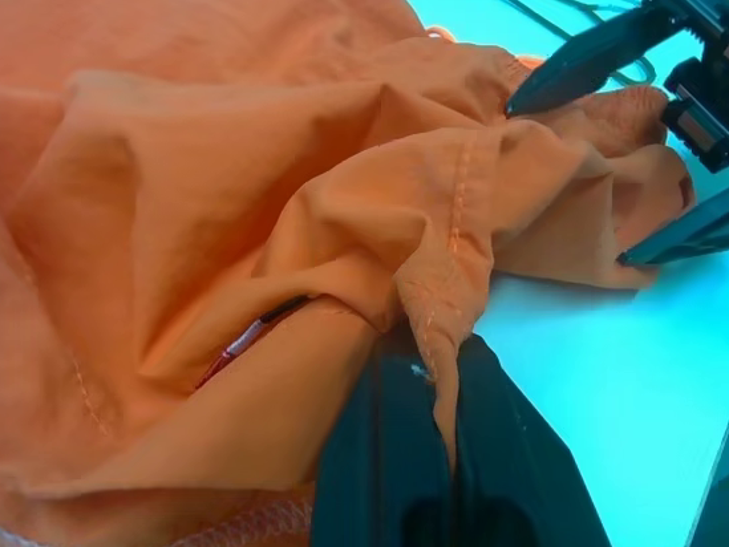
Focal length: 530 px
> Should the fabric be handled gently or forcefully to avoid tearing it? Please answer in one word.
Gently
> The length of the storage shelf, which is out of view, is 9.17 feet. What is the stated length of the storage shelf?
The stated length of the storage shelf is 9.17 feet.
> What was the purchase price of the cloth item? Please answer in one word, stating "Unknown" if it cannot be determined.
Unknown
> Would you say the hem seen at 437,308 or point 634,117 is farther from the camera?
point 634,117
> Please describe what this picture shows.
The picture shows a close-up view of a crumpled orange fabric item with visible stitching, held by dark gripper fingers above a bright turquoise surface, with another dark gripper at the upper right.
